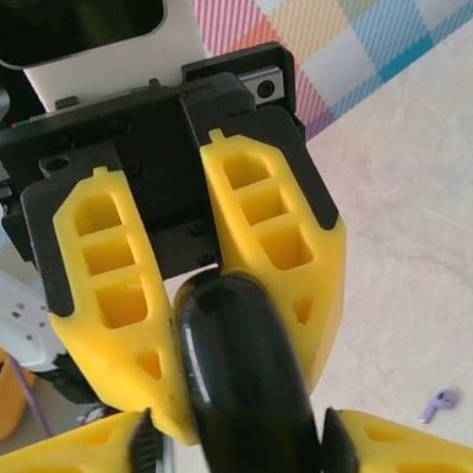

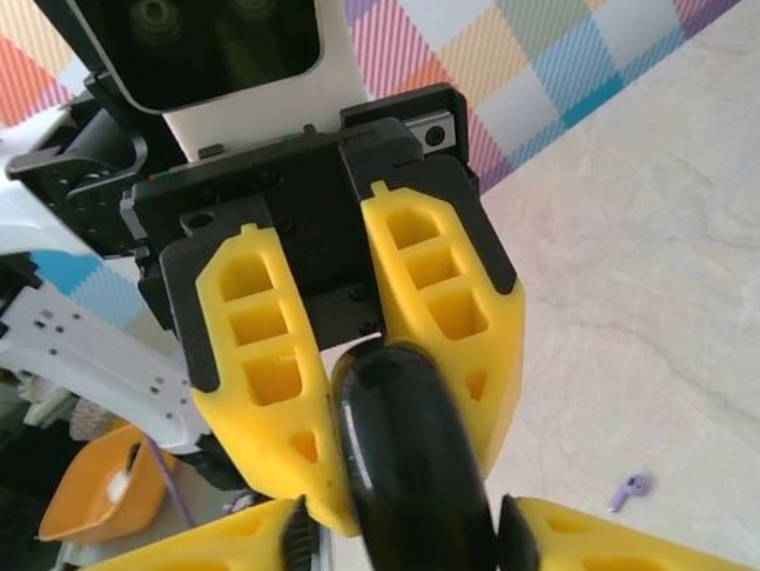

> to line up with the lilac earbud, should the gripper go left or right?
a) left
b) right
b)
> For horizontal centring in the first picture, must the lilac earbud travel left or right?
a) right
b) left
b)
